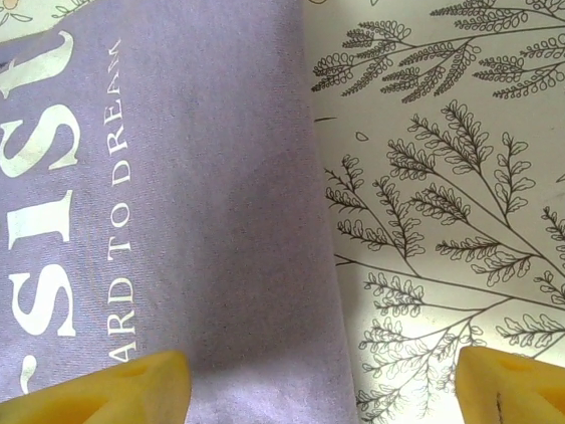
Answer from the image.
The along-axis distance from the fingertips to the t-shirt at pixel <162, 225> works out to 2.2 centimetres.
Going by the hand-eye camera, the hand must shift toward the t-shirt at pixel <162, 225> up.
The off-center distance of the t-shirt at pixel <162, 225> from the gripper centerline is 4.2 centimetres to the left.
